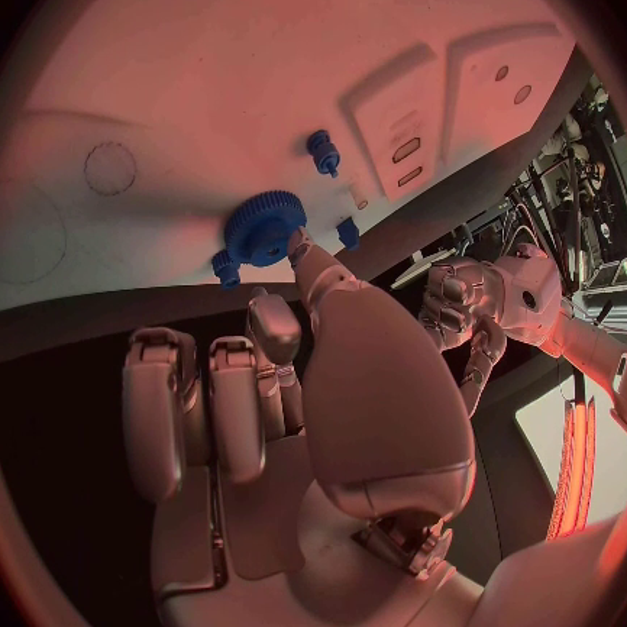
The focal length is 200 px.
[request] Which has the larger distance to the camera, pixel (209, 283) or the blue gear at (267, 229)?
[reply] pixel (209, 283)
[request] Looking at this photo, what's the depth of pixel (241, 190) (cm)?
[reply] 9.9 centimetres
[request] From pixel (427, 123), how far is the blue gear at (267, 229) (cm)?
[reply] 11.9 centimetres
